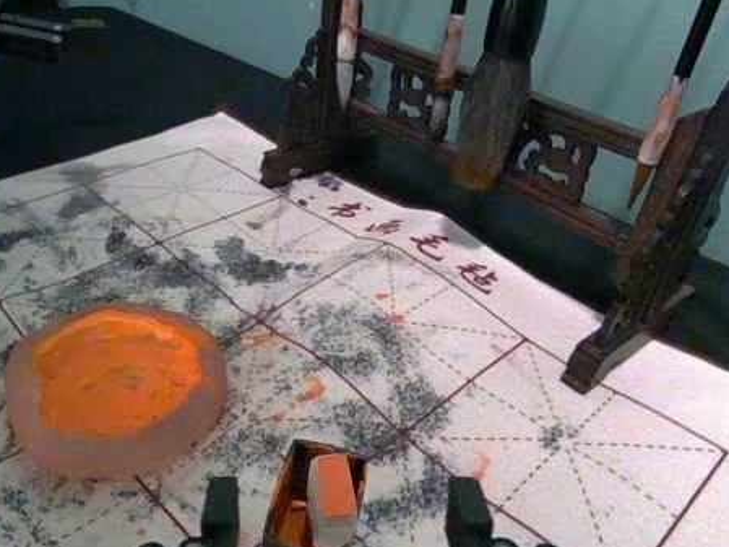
- Estimate depth: the spot at pixel (499,106). [centimetres] Leave out the unit.
= 31.9
- Note to self: check how much farther the spot at pixel (159,142) is from the camera than the spot at pixel (698,525). [centimetres] Leave out the unit.
= 24.6
- Can you measure the spot at pixel (17,435) to the spot at pixel (174,528)? [centimetres] Leave out the unit.
= 7.8
- How far is the spot at pixel (499,106) to the spot at pixel (159,142)? [centimetres] Leave out the unit.
= 29.0
